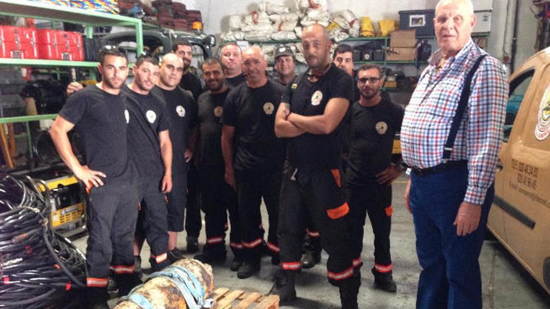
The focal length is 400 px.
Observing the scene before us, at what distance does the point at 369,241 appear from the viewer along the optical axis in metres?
4.21

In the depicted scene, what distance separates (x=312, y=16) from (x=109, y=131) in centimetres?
705

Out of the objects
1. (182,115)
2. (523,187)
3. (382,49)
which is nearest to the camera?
(523,187)

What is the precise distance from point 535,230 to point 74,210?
13.5 ft

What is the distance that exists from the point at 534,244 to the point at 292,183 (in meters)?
1.65

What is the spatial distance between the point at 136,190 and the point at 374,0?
26.4ft

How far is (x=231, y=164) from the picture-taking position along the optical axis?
11.2ft

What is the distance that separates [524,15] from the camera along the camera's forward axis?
7.99 meters

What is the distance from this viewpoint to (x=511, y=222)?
9.98ft

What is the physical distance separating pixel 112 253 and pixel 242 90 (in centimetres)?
160

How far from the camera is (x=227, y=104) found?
329 centimetres

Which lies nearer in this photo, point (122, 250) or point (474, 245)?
point (474, 245)

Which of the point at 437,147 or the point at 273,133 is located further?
the point at 273,133

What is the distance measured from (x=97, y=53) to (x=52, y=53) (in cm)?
55

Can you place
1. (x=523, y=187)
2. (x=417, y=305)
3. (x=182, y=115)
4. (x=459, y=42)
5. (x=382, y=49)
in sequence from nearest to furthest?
(x=459, y=42) < (x=417, y=305) < (x=523, y=187) < (x=182, y=115) < (x=382, y=49)

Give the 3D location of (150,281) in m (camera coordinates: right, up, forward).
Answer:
(-0.62, -0.63, 1.98)

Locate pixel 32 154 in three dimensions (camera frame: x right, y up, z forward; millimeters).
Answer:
(-2779, 0, 4582)

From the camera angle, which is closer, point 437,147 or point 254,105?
point 437,147

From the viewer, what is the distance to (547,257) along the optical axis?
2510 mm

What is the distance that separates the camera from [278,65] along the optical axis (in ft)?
12.6

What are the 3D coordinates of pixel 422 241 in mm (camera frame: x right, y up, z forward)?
(821, -488, 2232)

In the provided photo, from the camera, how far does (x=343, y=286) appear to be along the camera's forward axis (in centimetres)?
272

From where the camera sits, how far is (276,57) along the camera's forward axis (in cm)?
385
